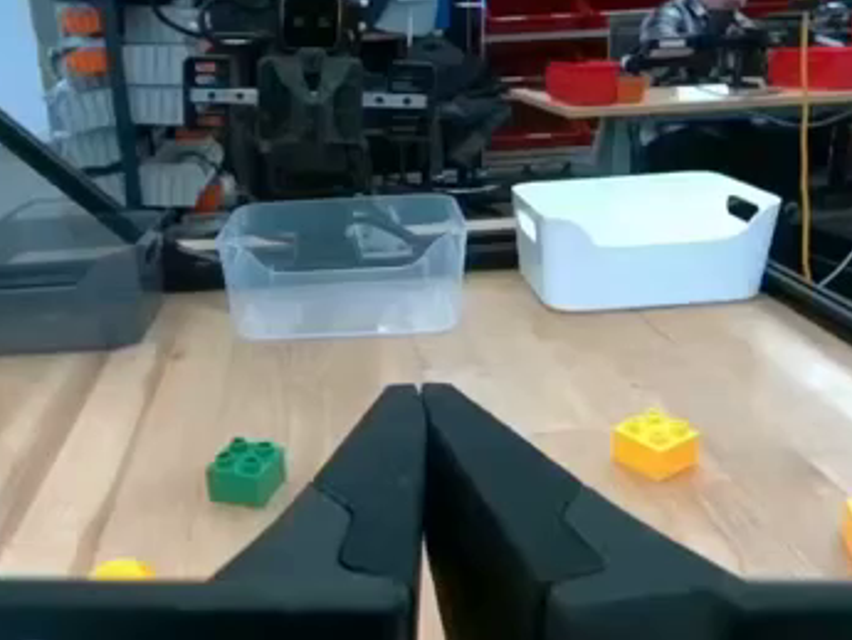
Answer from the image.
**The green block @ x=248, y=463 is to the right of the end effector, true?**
no

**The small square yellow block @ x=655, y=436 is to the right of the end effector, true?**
yes

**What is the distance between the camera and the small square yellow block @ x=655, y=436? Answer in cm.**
40.1

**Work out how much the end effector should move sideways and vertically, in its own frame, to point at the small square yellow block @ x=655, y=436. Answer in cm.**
14.9 to the right, 15.9 down

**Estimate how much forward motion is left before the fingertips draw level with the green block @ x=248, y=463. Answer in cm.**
24.5

